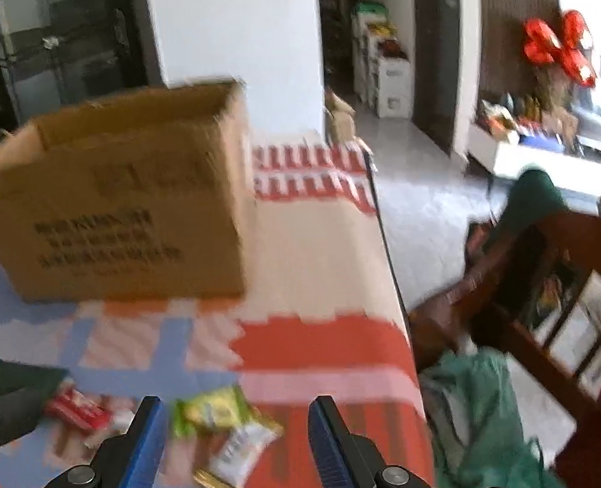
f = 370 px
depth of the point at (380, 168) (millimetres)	2348
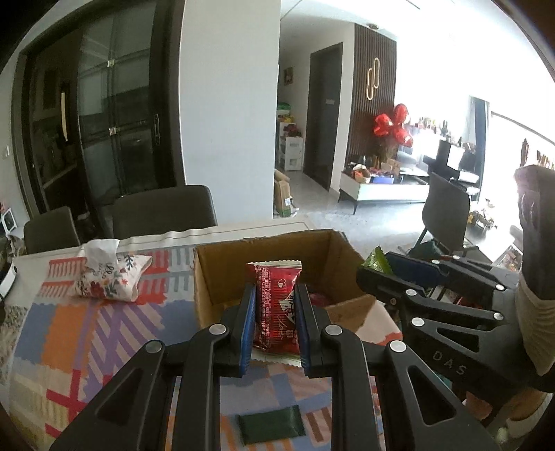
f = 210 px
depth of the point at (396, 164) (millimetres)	2177
